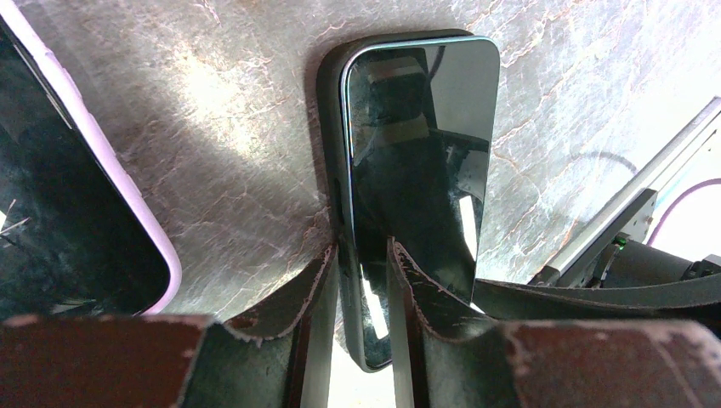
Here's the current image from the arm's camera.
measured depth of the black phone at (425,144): 0.15 m.
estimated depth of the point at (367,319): 0.16 m.
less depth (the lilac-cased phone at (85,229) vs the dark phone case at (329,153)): The lilac-cased phone.
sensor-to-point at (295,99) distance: 0.12 m.
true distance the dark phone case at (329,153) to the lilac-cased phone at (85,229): 0.07 m.
